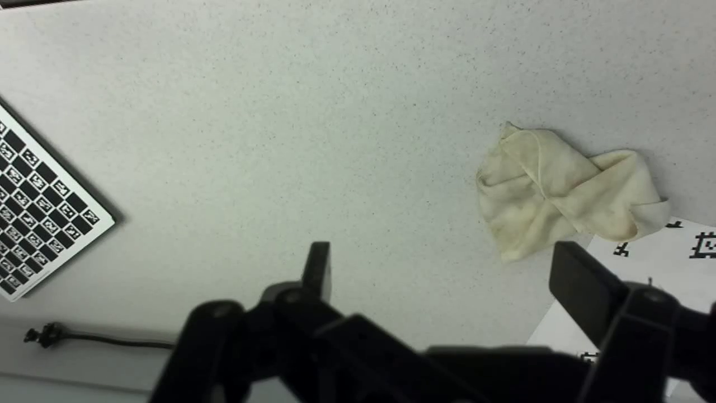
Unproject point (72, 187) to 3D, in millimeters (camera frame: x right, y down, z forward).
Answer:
(-450, -24, 643)

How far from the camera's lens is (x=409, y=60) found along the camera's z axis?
45.6 centimetres

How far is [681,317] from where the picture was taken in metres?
0.111

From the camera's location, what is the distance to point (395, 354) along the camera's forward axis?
0.086m

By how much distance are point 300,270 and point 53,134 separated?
418mm

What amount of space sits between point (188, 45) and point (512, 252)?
0.482m

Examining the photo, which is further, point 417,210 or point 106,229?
point 106,229

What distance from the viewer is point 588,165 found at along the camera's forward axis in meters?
0.454

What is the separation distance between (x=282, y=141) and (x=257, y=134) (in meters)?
0.036

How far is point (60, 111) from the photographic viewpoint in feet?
1.909

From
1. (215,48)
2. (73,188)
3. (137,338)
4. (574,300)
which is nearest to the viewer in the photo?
(574,300)

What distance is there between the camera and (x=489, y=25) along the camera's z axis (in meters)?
0.422

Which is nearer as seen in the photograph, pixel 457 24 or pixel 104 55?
pixel 457 24

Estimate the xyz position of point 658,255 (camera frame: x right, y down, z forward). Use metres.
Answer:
(0.377, 0.066, 0.520)

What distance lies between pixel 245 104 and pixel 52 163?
0.344 metres

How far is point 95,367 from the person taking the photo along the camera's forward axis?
81.9cm

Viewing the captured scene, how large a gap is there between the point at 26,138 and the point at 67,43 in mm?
184

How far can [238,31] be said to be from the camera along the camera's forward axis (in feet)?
1.559

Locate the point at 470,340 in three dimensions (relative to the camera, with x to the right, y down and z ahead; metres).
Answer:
(0.180, 0.223, 0.667)

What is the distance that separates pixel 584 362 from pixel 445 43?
40.8cm

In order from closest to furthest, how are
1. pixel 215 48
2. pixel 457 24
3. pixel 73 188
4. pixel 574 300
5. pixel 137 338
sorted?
pixel 574 300 < pixel 457 24 < pixel 215 48 < pixel 73 188 < pixel 137 338

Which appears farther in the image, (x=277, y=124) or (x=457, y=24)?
(x=277, y=124)

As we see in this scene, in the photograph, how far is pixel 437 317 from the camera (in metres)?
0.653
